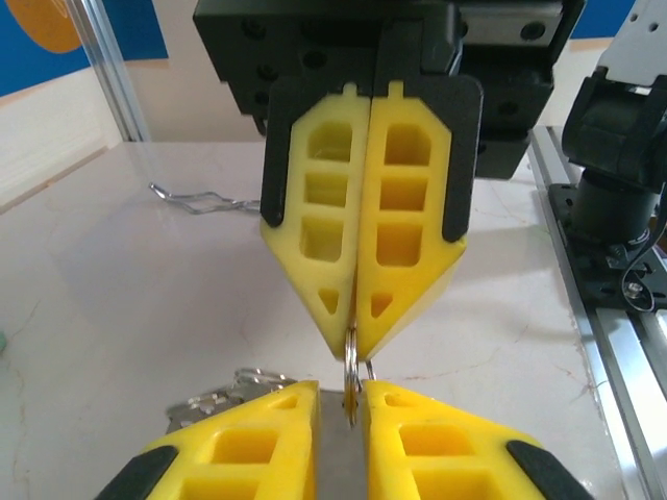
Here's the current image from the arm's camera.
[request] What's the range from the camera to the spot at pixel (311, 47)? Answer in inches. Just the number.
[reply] 4.3
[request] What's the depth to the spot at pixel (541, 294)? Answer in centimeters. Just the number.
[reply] 34.5
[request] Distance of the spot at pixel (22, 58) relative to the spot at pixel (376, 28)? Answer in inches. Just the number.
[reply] 29.5
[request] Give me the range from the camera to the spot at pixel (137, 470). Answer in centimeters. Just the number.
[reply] 6.0
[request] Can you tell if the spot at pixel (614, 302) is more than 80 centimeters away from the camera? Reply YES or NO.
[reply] NO
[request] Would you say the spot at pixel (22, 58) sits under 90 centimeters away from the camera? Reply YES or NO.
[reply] YES
